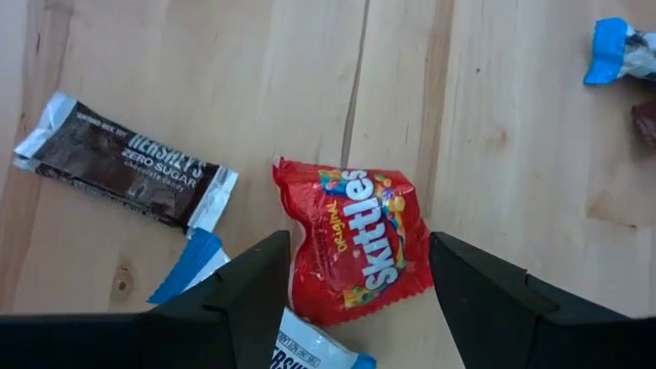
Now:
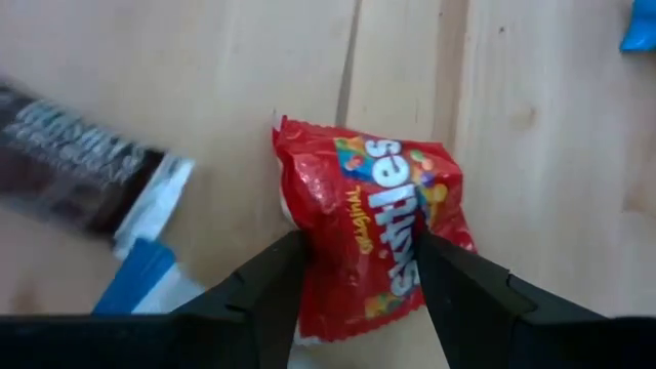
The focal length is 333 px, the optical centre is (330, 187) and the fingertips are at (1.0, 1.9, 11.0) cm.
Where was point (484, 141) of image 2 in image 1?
[462, 159]
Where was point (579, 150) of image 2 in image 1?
[546, 166]
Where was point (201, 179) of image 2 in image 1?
[242, 186]
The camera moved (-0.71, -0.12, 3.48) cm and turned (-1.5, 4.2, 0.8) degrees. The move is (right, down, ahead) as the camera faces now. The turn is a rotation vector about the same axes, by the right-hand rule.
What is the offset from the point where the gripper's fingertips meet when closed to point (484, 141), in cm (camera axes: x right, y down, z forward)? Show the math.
Match in image 1: (462, 159)
Lens distortion: small
Without the rotation = (462, 159) rotated by (1.5, -4.2, -0.8) degrees = (434, 149)
Parallax in x = 434 - 484 = -50 px
Pixels from centre = 434 - 330 = 104 px
Depth = (focal length * move right - pixels from centre * move ahead) / parallax = (333 * (-0.71) - 104 * 3.48) / (-50) = (-236.43 - 361.92) / (-50) = -598.35 / (-50) = 12.0 cm
Right of the camera = (x - centre x) * depth / focal length = (484 - 330) * 12.0 / 333 = 5.5 cm
Down from the camera = (y - centre y) * depth / focal length = (141 - 187) * 12.0 / 333 = -1.7 cm
Offset = (right, down, depth) - fingertips = (5.5, -1.7, 12.0) - (1.0, 1.9, 11.0) = (4.5, -3.6, 1.0) cm
Between the fingers? no
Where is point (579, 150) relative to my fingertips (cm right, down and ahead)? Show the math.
Match in image 1: (546, 166)
Lens distortion: small
Without the rotation = (546, 166) rotated by (1.5, -4.2, -0.8) degrees = (513, 156)
Parallax in x = 513 - 579 = -66 px
Pixels from centre = 513 - 330 = 183 px
Depth = (focal length * move right - pixels from centre * move ahead) / parallax = (333 * (-0.71) - 183 * 3.48) / (-66) = (-236.43 - 636.84) / (-66) = -873.27 / (-66) = 13.2 cm
Right of the camera = (x - centre x) * depth / focal length = (579 - 330) * 13.2 / 333 = 9.9 cm
Down from the camera = (y - centre y) * depth / focal length = (150 - 187) * 13.2 / 333 = -1.5 cm
Offset = (right, down, depth) - fingertips = (9.9, -1.5, 13.2) - (1.0, 1.9, 11.0) = (8.9, -3.4, 2.2) cm
Between the fingers? no
